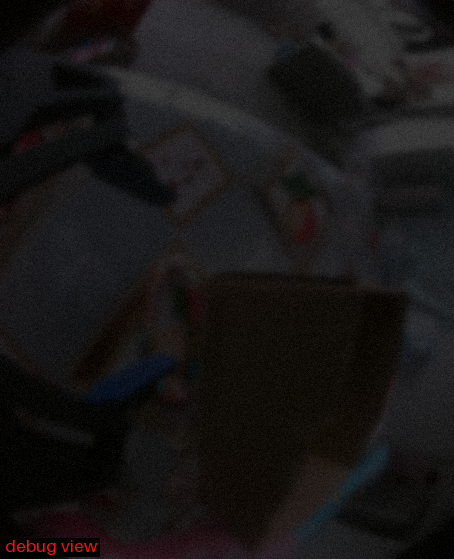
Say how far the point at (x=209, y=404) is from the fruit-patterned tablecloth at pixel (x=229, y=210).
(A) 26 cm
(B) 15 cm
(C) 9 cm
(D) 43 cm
B
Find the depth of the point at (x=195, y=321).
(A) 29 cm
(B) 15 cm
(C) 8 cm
B
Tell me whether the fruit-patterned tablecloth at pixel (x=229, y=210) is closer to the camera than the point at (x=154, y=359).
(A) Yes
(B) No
B
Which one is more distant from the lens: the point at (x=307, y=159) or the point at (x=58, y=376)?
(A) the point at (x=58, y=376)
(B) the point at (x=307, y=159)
B
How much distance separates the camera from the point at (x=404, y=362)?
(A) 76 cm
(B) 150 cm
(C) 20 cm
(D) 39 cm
B
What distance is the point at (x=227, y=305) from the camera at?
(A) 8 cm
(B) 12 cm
B
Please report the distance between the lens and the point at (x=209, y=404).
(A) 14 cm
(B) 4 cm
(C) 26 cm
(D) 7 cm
A
